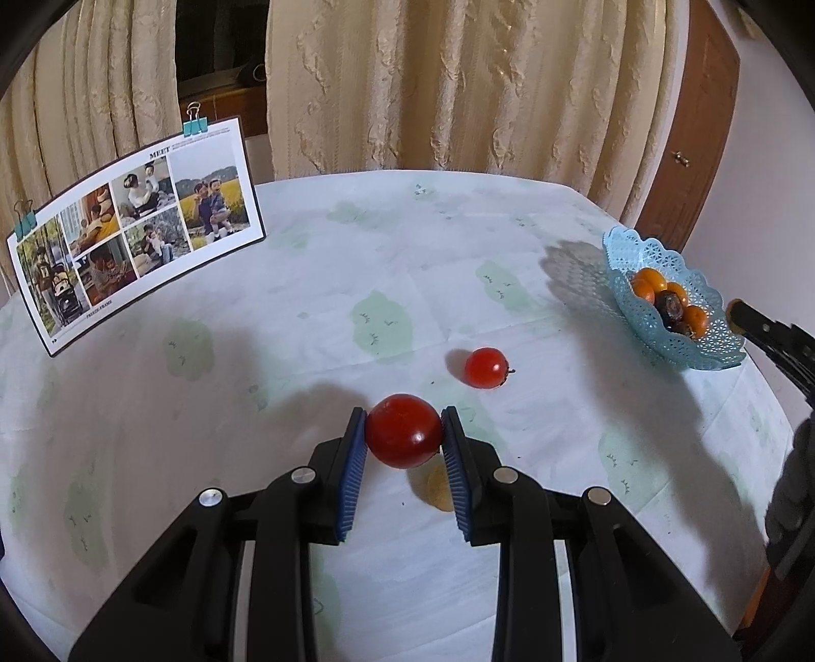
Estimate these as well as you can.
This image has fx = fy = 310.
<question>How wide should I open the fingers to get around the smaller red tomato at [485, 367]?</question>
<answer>Around 30 millimeters</answer>
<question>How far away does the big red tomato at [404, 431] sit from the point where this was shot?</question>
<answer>Around 109 millimeters</answer>
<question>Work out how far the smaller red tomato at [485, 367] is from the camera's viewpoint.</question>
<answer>Around 191 millimeters</answer>
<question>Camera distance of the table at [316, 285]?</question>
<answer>Around 259 millimeters</answer>
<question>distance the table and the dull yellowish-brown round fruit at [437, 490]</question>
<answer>Around 192 millimeters</answer>
